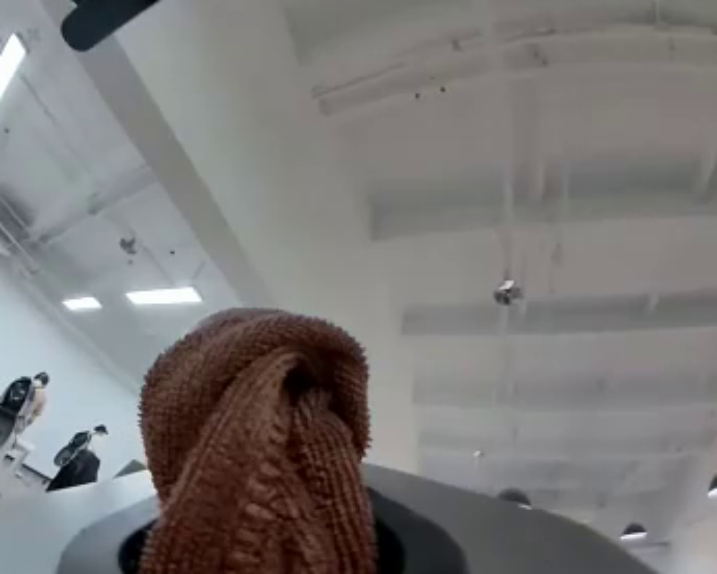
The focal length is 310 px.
<question>How far is point column 75, row 346 from me, looking through this camera? Measure in m. Reply in plain English.</question>
<answer>4.92 m, roughly.</answer>
<question>Which one's further back, point column 501, row 117 or point column 50, row 302? Reply in plain English.</question>
<answer>Point column 50, row 302 is further away.</answer>
<question>Give the depth of point column 524, row 206 relative to the camera. Measure in m. Reply in plain English.</question>
<answer>Roughly 2.52 m.</answer>
<question>need distance point column 7, row 225 to point column 223, row 157
Measure in m. Reply in plain English.</question>
<answer>They're about 5.98 m apart.</answer>
<question>depth from camera for point column 256, row 261
Measure in m. Reply in plain English.</question>
<answer>1.38 m.</answer>
<question>Could you estimate how far point column 223, row 157 is from the camera? Measure in m. Reply in plain English.</question>
<answer>Depth: 1.18 m.</answer>
<question>camera to point column 7, row 225 distance pls
Measure in m. Reply in plain English.</question>
<answer>Its depth is about 3.34 m.</answer>
